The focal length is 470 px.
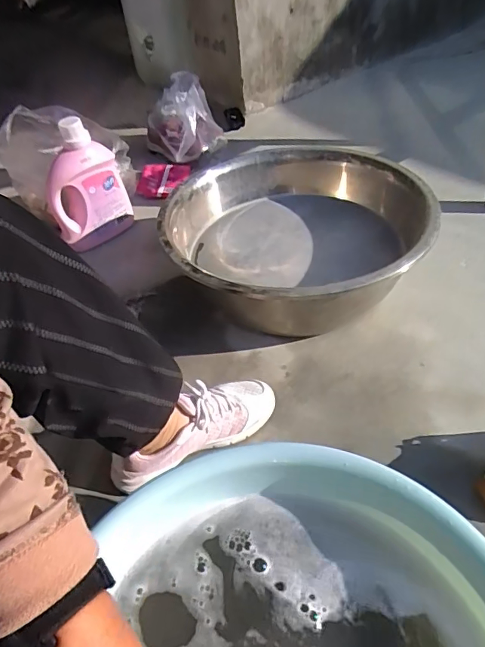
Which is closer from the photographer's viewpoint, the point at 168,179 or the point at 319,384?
the point at 319,384

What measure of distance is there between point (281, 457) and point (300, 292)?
25.1cm

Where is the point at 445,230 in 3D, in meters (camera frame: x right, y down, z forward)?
(0.448, -0.205, 1.039)

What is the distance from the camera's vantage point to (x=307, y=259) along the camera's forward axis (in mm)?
863

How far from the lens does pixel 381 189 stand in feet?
3.071

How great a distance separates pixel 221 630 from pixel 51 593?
9.10 inches

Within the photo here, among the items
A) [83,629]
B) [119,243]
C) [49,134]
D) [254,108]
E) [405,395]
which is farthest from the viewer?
[254,108]

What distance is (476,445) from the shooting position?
0.665m

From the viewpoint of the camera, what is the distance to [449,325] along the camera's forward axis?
83.0 centimetres

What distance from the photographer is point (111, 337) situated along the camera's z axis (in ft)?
1.691

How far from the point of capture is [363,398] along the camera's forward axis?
29.16 inches

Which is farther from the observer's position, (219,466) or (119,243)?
(119,243)

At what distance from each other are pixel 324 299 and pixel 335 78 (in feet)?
4.402

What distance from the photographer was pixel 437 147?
1377mm

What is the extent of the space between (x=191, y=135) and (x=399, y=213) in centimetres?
66.2

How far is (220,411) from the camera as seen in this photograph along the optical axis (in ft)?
2.167

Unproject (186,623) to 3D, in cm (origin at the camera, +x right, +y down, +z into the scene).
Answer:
(-5.4, 29.0, 45.5)

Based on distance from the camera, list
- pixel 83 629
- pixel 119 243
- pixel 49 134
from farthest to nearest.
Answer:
1. pixel 49 134
2. pixel 119 243
3. pixel 83 629

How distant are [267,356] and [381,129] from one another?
3.016 feet

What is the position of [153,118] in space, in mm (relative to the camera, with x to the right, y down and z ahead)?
(-255, -588, 1354)

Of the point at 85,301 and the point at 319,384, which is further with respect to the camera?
the point at 319,384

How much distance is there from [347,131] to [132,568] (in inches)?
50.94

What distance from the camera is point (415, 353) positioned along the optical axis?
790 mm
